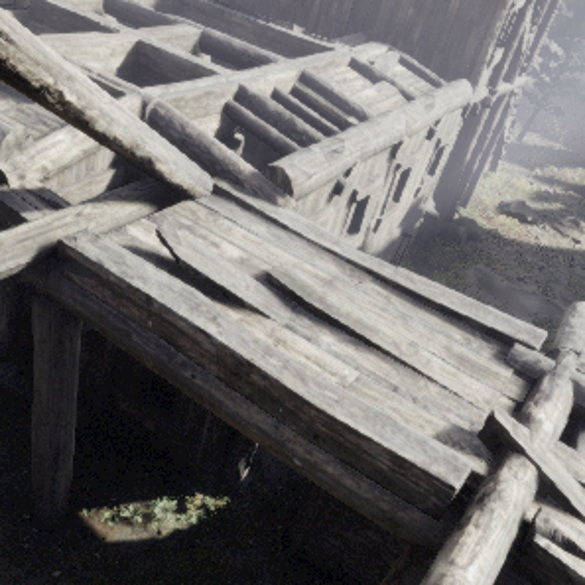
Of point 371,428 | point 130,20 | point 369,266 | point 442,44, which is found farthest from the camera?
point 442,44

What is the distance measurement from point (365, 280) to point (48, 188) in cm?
390

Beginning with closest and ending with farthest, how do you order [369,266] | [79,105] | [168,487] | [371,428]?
1. [371,428]
2. [79,105]
3. [369,266]
4. [168,487]

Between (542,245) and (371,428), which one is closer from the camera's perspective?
(371,428)

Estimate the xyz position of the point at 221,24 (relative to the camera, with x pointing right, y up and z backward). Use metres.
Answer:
(-1.73, 6.07, -15.05)

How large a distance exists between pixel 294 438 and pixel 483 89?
15.4 meters

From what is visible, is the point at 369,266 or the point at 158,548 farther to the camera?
the point at 158,548

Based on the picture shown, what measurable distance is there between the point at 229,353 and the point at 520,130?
3375cm

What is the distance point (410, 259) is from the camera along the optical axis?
20731 millimetres

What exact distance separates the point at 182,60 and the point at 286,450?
24.7 feet

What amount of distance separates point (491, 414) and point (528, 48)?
18040 millimetres

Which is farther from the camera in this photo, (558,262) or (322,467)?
(558,262)

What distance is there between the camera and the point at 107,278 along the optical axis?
5.99 meters

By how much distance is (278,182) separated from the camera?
8.18 metres

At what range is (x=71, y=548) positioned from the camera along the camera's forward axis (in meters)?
9.08

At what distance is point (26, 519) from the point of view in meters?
9.36

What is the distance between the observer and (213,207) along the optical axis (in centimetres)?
773

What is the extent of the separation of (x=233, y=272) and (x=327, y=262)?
54.6 inches

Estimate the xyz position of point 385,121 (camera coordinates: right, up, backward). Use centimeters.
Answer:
(145, 277, -1102)

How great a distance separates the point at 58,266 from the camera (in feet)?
21.0

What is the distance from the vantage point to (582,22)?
31421 millimetres

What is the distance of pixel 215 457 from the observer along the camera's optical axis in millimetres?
10173

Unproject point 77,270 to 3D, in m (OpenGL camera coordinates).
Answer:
(-2.20, 0.21, -6.23)
